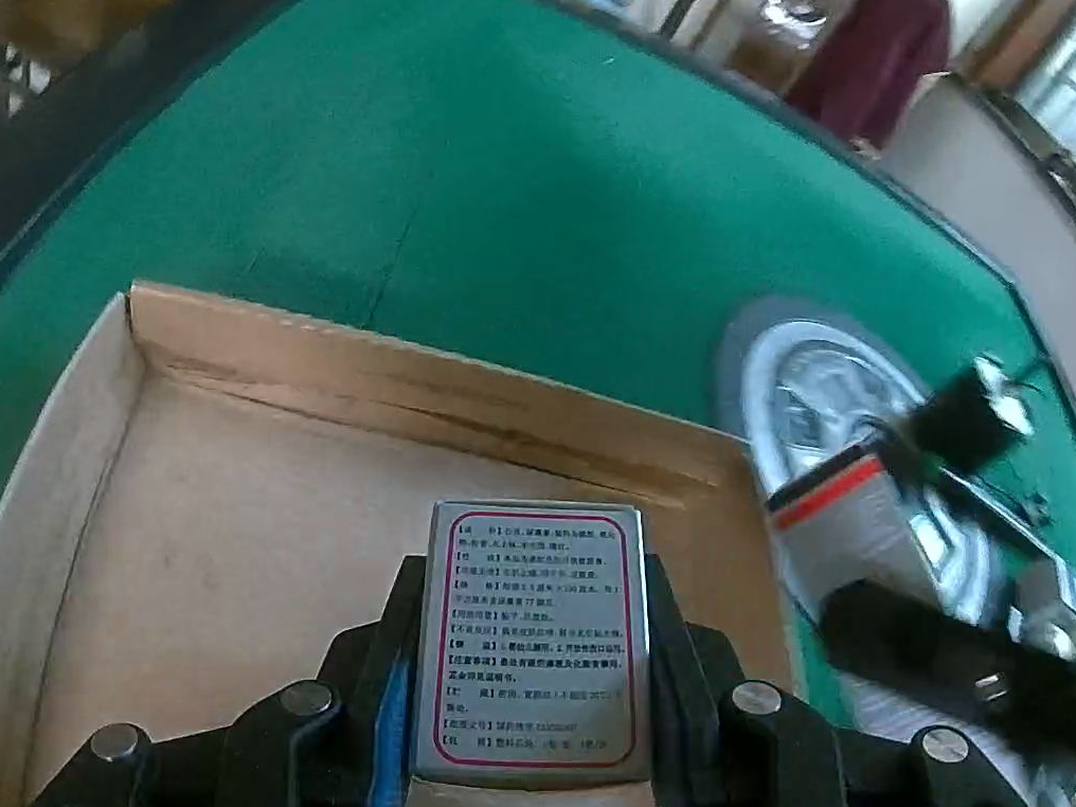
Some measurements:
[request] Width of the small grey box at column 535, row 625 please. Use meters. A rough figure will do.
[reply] 0.03 m
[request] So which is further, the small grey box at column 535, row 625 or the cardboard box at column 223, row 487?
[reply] The cardboard box
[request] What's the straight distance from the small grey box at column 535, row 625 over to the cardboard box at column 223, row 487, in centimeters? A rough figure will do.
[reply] 11 cm
